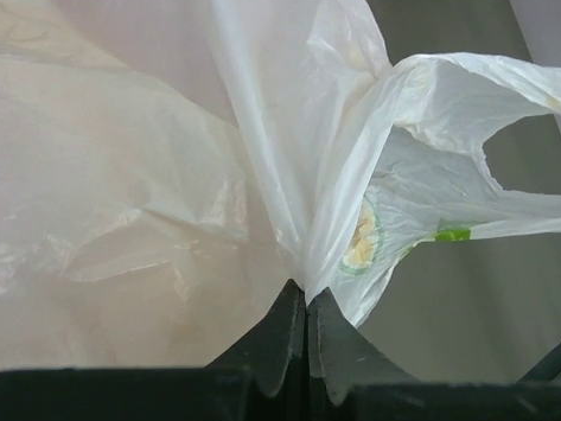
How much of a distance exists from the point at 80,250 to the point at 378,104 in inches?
6.68

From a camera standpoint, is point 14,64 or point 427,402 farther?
point 14,64

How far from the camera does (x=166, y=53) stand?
26.9 centimetres

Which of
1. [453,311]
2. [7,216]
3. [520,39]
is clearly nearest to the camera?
[7,216]

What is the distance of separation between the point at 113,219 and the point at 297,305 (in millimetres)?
168

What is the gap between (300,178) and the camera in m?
0.165

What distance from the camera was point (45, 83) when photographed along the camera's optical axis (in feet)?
0.867

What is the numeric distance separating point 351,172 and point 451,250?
0.329 metres

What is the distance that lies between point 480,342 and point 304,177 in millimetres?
363

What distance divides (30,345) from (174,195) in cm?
10.5

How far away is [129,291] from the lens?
0.831ft

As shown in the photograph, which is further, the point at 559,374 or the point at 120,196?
the point at 559,374

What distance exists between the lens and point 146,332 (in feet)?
0.821

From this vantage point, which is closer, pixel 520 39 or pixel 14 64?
pixel 14 64

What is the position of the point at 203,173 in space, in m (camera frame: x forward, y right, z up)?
(0.272, -0.044, 0.021)

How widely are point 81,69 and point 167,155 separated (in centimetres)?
6.9

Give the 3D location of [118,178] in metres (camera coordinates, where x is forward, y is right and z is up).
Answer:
(0.265, -0.091, 0.018)

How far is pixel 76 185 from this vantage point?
10.11 inches

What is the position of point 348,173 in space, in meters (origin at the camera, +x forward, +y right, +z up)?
(0.160, 0.023, 0.013)

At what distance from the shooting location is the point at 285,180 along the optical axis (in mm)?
165

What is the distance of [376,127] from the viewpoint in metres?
0.174

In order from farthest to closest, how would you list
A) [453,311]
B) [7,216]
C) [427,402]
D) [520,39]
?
1. [520,39]
2. [453,311]
3. [7,216]
4. [427,402]

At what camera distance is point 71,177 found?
0.257 m
